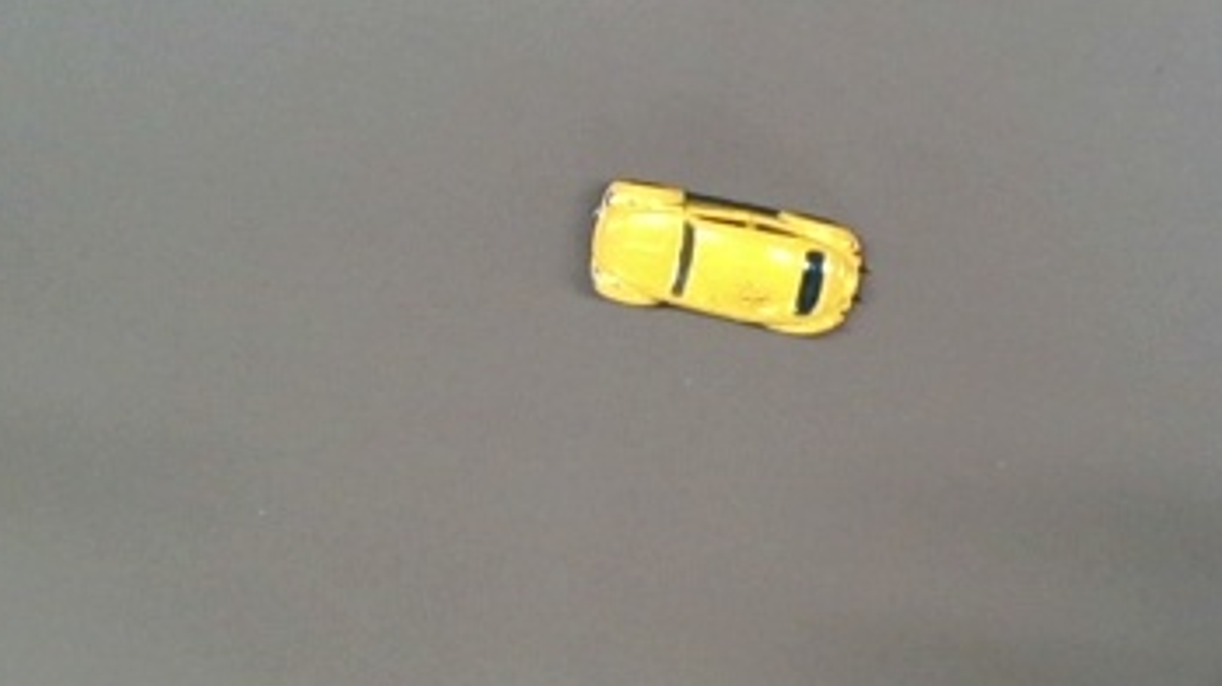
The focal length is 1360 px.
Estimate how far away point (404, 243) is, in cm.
55.5
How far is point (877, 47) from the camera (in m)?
0.531
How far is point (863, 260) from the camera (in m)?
0.542
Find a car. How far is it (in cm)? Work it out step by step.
Location: (726, 257)
Endpoints: (593, 236), (861, 285)
Size in pixels = √((861 - 593)² + (285 - 236)²) = 272 px
True size ≈ 10.5 cm
Depth = focal length · true size / size in pixels = 1360 · 10.5 / 272 = 52.5 cm
